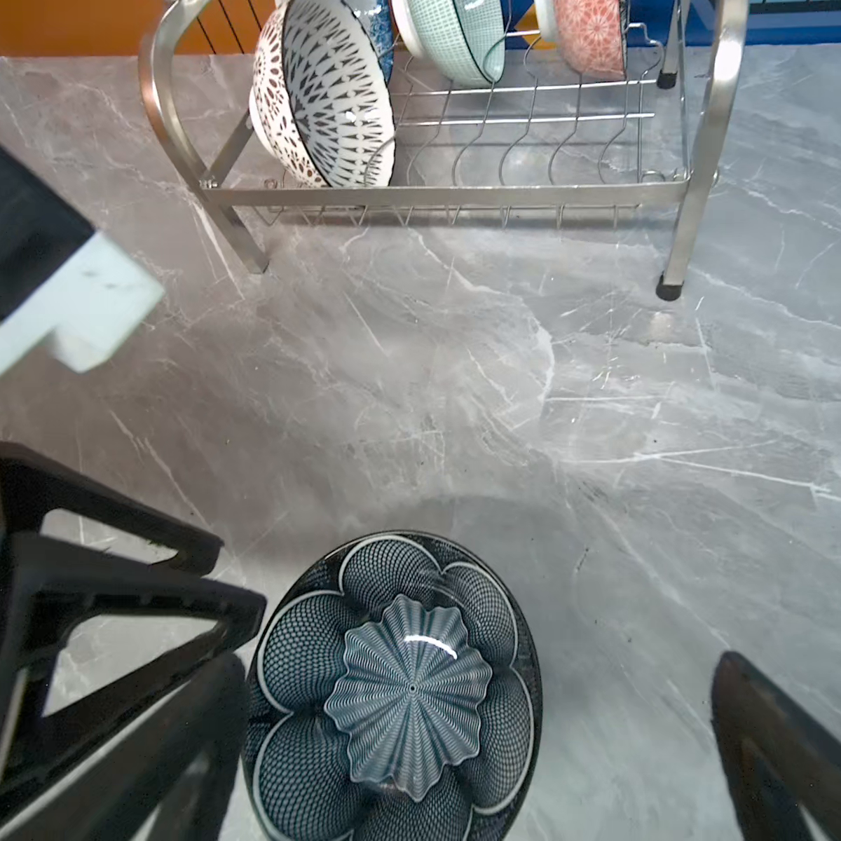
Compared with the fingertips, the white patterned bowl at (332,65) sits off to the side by 105 mm to the left.
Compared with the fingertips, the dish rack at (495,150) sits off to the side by 11 mm to the right.
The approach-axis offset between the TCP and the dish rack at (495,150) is 397 mm.
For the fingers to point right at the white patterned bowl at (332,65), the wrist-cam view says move up.
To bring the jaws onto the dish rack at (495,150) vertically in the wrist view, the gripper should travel 94 mm up.
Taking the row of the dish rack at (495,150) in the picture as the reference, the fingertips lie below it.
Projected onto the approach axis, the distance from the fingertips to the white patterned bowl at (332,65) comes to 328 mm.
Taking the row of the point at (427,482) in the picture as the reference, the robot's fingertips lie below it.
